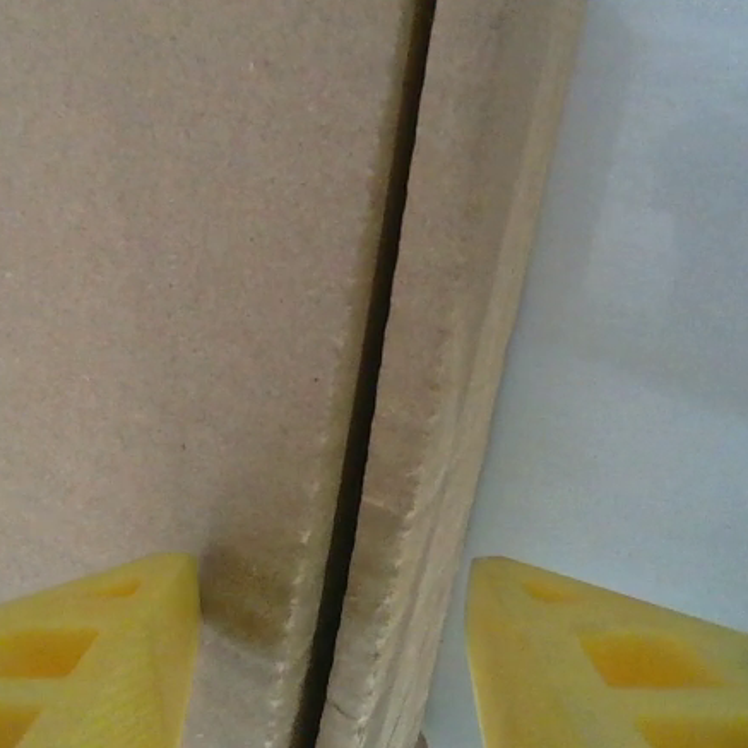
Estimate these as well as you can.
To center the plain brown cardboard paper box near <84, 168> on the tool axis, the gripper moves 4 cm left and 5 cm up.
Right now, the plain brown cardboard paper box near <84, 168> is 7 cm from the gripper tips.
